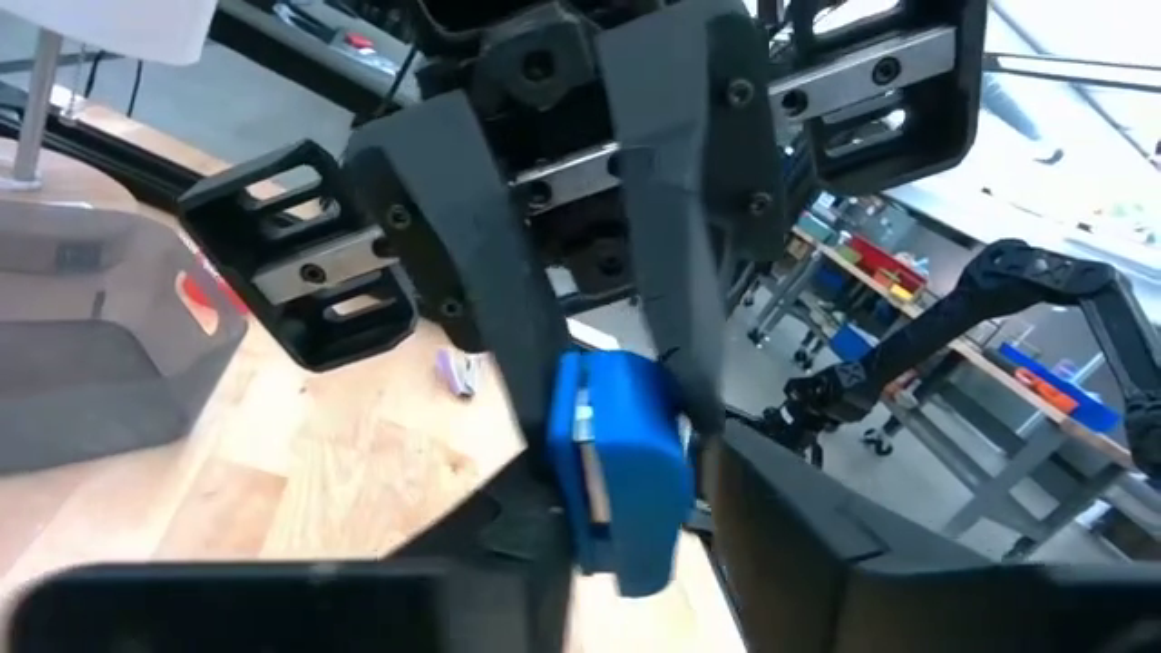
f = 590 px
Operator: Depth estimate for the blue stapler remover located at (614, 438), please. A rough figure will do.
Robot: approximately 7 cm
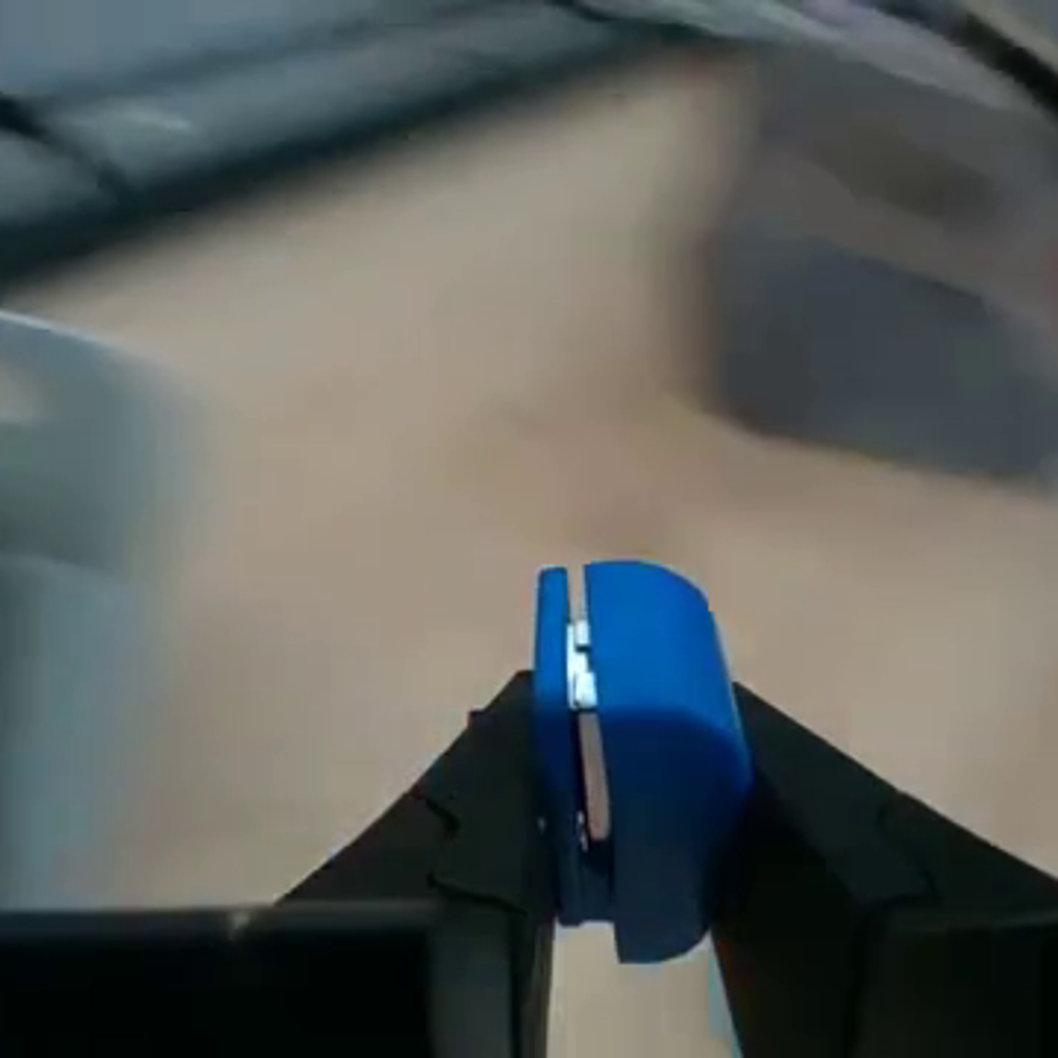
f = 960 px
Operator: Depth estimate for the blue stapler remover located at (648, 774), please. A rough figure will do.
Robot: approximately 8 cm
